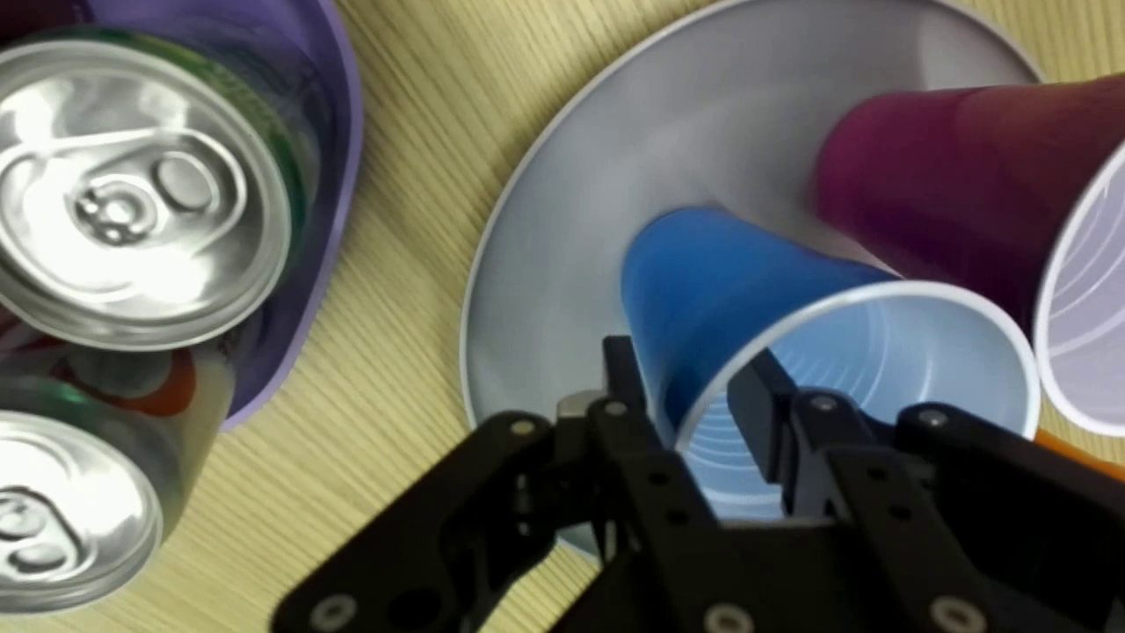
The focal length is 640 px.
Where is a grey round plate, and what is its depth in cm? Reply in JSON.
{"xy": [697, 126], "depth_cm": 23.1}
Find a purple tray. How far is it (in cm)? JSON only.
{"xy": [264, 372], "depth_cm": 21.5}
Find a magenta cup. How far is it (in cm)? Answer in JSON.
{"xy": [970, 177], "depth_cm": 17.6}
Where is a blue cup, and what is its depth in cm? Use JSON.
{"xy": [896, 341], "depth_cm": 18.9}
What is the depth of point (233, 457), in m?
0.261
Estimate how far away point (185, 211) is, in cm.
11.3
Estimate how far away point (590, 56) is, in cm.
21.7
